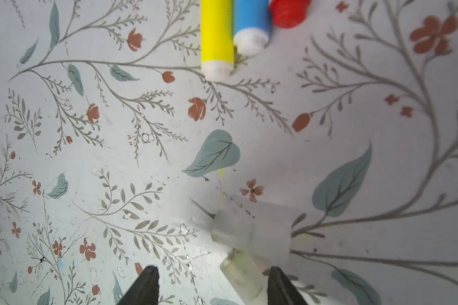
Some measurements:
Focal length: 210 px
From the viewpoint of someone facing the lens, which side is the red cap @ (x=288, y=6) on when compared to the yellow pen @ (x=211, y=20), right or left?
left
Taking error as where the robot ended minus where it should be, in image x increasing rightward: if it should be at the red cap @ (x=288, y=6) but ended at the yellow pen @ (x=211, y=20), is the error positive or negative?
negative
